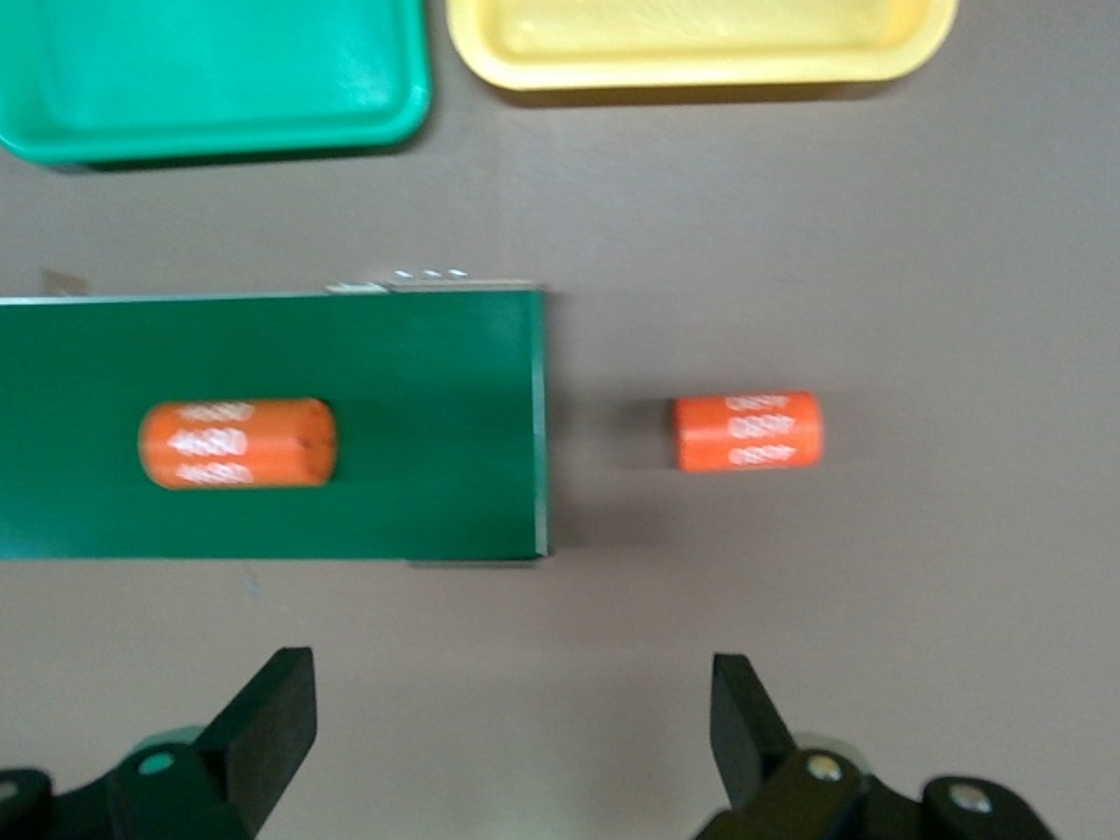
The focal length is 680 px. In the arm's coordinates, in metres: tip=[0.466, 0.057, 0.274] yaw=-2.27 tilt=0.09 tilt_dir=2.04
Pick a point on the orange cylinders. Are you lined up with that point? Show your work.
Orange cylinders: pixel (748, 431)
Where the gripper would land: (558, 429)
Gap right in the picture: about 0.109 m
Gap up in the picture: about 0.009 m
Picture right, in the arm's axes = (cos(yaw), sin(yaw)) = (cos(-2.27), sin(-2.27)) = (-0.644, -0.765)
Picture up, in the arm's axes = (-sin(yaw), cos(yaw)) = (0.765, -0.644)
Move = gap right * picture right + gap up * picture up = 0.109 * (-0.644, -0.765) + 0.009 * (0.765, -0.644) = (-0.063, -0.089) m
New position = tip + move = (0.466, 0.057) + (-0.063, -0.089) = (0.403, -0.032) m
Distance to move = sqrt((-0.063)^2 + (-0.089)^2) = 0.109 m
Lined up (within 0.02 m)? 0.109 >= 0.02, so no
